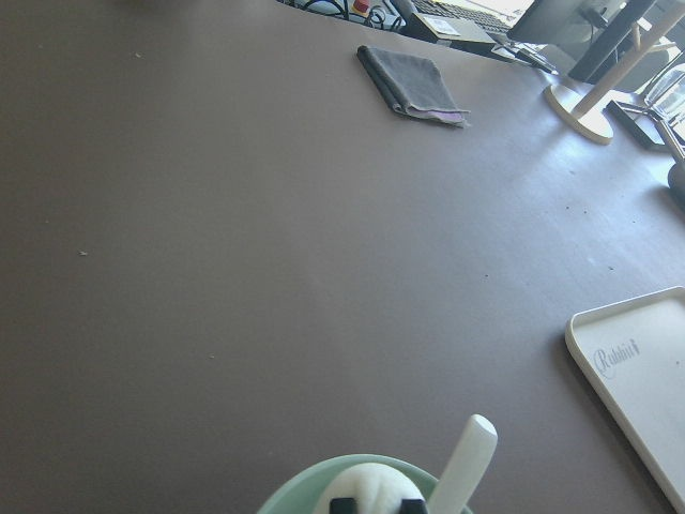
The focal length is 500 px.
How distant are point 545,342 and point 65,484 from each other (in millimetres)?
371

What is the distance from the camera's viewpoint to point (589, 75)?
41.92 inches

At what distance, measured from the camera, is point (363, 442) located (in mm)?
293

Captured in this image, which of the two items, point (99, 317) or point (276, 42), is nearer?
point (99, 317)

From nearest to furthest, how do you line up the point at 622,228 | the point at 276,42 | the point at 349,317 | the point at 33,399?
the point at 33,399, the point at 349,317, the point at 276,42, the point at 622,228

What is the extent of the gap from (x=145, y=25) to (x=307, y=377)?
360mm

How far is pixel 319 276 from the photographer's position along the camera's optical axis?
0.359 m

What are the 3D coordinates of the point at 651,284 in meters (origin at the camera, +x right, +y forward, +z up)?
(0.377, 0.608, -0.030)

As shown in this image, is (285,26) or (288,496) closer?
(288,496)

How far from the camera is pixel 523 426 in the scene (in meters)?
0.361

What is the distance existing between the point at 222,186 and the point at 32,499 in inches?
9.01

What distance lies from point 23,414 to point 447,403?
0.813 ft

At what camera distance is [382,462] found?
0.222 m

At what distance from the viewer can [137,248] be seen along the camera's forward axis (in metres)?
0.304

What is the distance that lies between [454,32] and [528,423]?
0.854 meters

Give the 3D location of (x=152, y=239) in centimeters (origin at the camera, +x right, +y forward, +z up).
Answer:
(-12.0, 31.3, 1.3)

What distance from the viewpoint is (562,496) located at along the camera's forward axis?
0.337 metres

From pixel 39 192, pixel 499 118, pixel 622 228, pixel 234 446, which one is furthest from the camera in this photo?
pixel 499 118

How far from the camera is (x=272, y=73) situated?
503 mm

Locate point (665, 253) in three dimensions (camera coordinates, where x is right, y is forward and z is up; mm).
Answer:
(448, 690, 9)

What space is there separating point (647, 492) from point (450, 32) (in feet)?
2.849

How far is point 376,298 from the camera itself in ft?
1.222

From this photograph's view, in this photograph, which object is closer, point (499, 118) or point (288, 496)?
point (288, 496)
